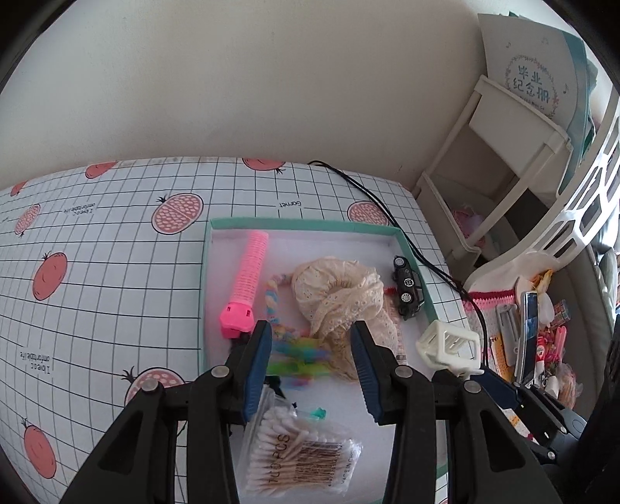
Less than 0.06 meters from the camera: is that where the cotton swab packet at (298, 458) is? no
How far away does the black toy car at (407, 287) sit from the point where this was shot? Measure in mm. 235 millimeters
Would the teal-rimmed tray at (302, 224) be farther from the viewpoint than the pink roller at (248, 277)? yes
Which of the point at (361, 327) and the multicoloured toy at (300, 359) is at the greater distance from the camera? the multicoloured toy at (300, 359)
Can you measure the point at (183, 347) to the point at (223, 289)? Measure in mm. 66 millimeters
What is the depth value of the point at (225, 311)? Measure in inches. 6.9 inches
